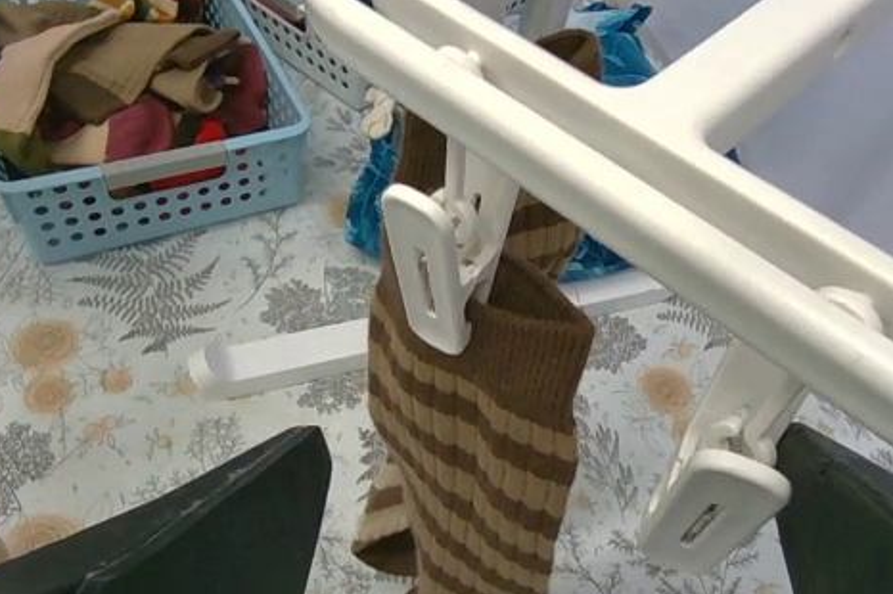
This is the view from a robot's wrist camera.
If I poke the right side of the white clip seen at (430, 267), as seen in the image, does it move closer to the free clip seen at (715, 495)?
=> no
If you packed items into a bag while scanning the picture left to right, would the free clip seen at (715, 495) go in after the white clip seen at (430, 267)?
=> yes
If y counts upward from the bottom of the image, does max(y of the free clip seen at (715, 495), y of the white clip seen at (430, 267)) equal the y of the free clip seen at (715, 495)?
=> no
